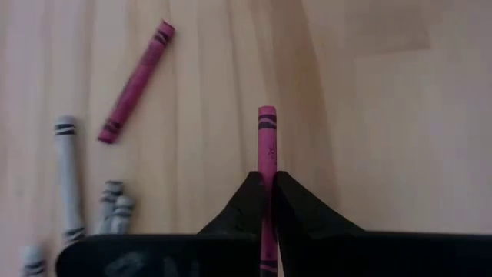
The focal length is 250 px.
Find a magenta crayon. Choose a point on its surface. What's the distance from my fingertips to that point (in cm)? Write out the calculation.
Where the fingertips would meet: pixel (270, 184), depth ≈ 11.0 cm
Magenta crayon: pixel (132, 91), depth ≈ 14.5 cm
Ahead = object depth - fingertip depth = 14.5 - 11.0 = 3.5 cm
Right of the fingertips ≈ -7.8 cm
Down from the fingertips ≈ -4.8 cm
Distance = √(ahead² + right² + down²) = √(3.5² + (-7.8)² + (-4.8)²) = 9.8 cm
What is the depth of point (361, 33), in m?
0.14
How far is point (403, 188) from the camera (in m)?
0.13
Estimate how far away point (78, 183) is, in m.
0.14
